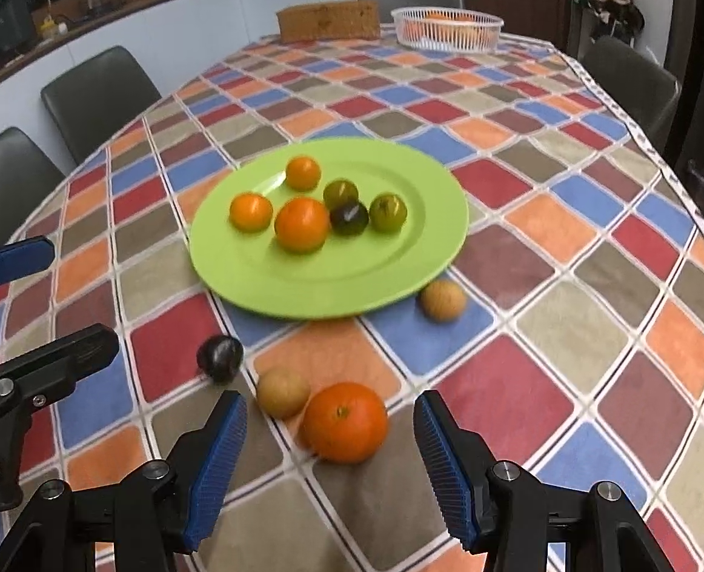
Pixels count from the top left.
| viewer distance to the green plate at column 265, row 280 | 246 mm |
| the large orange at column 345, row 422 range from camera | 162 mm |
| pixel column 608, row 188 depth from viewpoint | 322 mm |
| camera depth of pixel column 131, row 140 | 503 mm |
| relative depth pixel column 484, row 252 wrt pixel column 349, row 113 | -181 mm |
